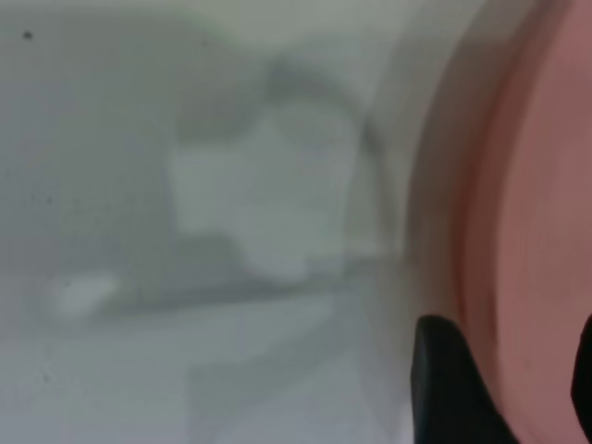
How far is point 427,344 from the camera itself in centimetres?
11.1

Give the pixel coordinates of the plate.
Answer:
(533, 230)

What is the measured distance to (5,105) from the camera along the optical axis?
119 mm

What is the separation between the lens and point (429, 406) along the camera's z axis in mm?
91

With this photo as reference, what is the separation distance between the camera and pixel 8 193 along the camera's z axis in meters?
0.122

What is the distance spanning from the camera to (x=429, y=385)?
0.097 m

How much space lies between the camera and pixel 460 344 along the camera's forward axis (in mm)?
110
